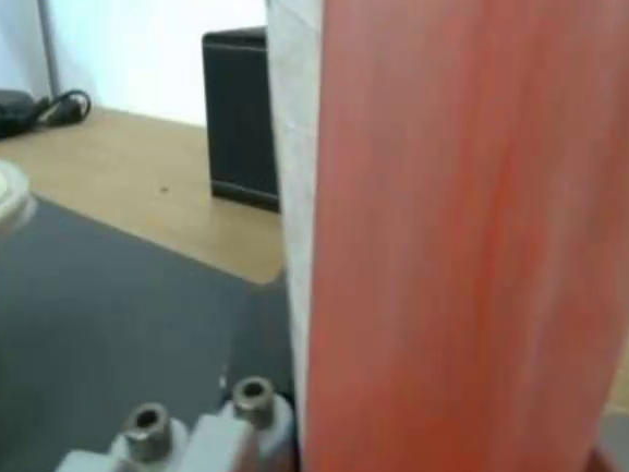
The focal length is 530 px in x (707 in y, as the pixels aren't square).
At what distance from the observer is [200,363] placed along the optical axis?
23.6 centimetres

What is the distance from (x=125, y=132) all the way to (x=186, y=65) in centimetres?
9.1

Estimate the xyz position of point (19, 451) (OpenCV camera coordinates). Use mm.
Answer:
(-108, 59, 190)

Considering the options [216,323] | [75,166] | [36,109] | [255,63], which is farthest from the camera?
[36,109]

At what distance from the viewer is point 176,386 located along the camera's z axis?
0.731 feet

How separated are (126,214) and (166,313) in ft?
0.485

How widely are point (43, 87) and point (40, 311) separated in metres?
0.615

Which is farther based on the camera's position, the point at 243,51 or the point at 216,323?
the point at 243,51

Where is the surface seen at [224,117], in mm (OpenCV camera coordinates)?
(-67, -65, 395)

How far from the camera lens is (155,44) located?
651mm

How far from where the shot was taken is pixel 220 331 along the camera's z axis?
10.18 inches

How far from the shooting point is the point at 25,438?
196 millimetres

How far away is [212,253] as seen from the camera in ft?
1.102

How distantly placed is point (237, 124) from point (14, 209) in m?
0.206

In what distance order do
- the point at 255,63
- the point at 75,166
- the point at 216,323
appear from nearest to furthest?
the point at 216,323
the point at 255,63
the point at 75,166

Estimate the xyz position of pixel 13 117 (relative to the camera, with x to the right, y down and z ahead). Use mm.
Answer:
(-350, -103, 625)

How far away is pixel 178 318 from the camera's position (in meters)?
0.266

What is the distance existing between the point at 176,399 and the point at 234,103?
0.208 meters

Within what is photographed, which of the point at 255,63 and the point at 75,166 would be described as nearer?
the point at 255,63

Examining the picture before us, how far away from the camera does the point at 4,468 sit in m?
0.183

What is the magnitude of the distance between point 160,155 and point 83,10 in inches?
11.51

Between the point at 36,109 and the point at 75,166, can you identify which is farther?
the point at 36,109

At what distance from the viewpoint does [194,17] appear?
60.6 cm
